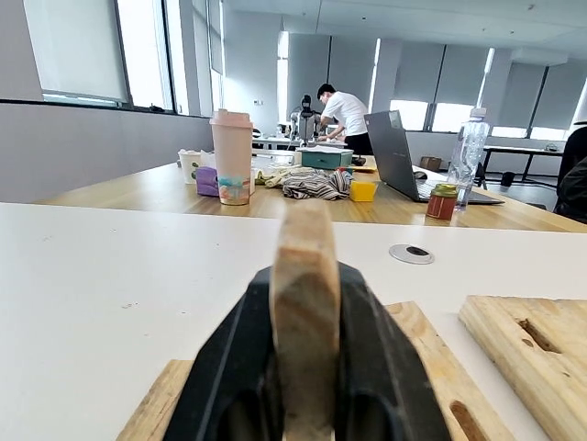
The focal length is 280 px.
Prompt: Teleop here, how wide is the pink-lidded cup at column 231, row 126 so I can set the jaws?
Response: 6.6 centimeters

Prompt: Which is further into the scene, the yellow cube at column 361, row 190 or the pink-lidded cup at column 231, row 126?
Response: The yellow cube

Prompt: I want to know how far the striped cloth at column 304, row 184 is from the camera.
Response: 64.0 centimeters

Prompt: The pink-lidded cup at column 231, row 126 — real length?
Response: 16.7 centimeters

